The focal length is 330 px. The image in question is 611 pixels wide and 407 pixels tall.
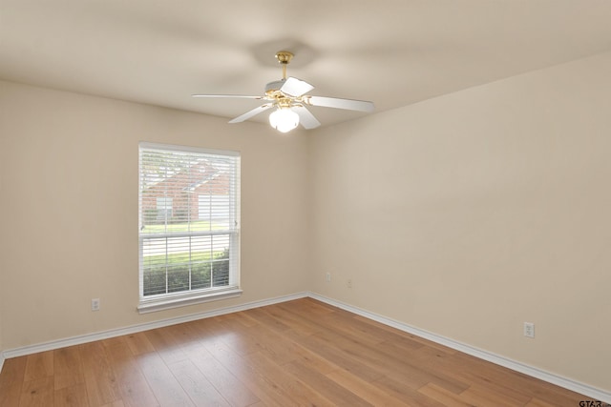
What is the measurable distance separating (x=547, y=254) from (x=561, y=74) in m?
1.41

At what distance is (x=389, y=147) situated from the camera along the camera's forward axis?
394cm

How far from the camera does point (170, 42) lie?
2.27m

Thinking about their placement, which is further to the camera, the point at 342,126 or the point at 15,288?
the point at 342,126

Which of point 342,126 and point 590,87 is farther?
point 342,126

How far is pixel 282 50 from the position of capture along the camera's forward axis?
2.37 meters

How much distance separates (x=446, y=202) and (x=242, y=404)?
2.56m

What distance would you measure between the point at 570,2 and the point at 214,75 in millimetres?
2438

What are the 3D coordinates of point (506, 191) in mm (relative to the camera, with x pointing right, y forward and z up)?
(1757, 2928, 108)

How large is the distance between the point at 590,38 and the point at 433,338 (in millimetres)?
2834

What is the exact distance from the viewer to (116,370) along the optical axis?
2818 mm

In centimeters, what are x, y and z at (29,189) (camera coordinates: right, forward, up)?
(-255, 309, 13)

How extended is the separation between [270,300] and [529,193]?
10.9ft

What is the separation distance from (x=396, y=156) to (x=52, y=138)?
3.53m

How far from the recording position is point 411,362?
9.80ft

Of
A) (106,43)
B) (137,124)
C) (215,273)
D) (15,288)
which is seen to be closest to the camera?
(106,43)

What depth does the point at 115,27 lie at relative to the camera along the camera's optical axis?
81.6 inches

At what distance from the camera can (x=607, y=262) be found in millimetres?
2418

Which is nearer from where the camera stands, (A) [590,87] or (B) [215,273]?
(A) [590,87]

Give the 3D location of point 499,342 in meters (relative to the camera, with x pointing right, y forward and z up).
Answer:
(1.72, 2.96, -1.23)

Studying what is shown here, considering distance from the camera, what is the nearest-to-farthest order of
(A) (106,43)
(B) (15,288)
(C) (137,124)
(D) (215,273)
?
1. (A) (106,43)
2. (B) (15,288)
3. (C) (137,124)
4. (D) (215,273)

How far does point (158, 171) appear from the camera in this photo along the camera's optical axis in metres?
3.84

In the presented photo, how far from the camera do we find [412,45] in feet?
7.52
